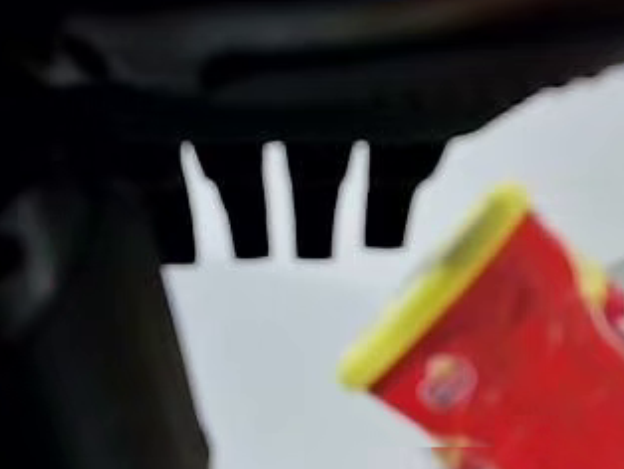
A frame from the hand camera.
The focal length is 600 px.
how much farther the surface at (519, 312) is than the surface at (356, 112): 0.063 meters
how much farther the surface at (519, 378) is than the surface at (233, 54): 0.069 meters
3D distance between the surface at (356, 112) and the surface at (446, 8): 0.016 meters
